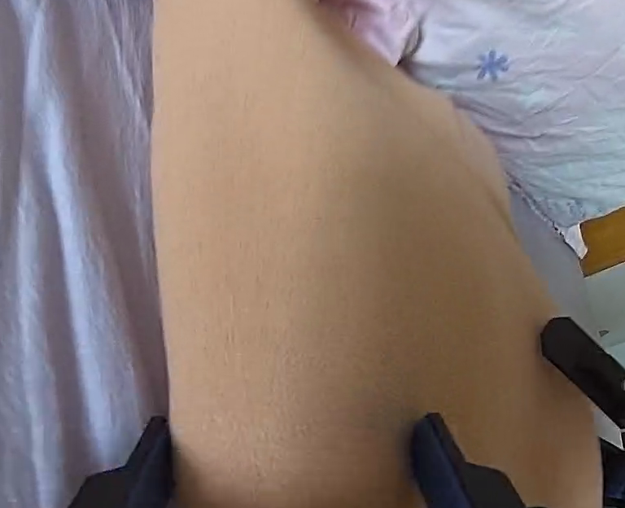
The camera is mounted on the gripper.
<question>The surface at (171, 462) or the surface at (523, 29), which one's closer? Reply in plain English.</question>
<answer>Of the surface at (523, 29) and the surface at (171, 462), nearest the camera position is the surface at (171, 462).</answer>
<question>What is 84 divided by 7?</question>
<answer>12</answer>
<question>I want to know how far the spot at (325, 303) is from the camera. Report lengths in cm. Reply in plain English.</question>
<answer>The estimated depth of the spot at (325, 303) from the camera is 12.5 centimetres.</answer>
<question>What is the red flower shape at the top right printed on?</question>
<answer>It's blue, on whitish fabric</answer>
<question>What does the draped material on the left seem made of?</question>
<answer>Soft woven fabric</answer>
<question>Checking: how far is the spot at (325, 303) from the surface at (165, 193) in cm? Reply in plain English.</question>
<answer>The straight-line distance between the spot at (325, 303) and the surface at (165, 193) is 5.6 centimetres.</answer>
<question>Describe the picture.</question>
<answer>A large, smooth tan surface that looks like skin fills the middle, with pale lavender and whitish bedding around it and black gripper tips at the edges.</answer>
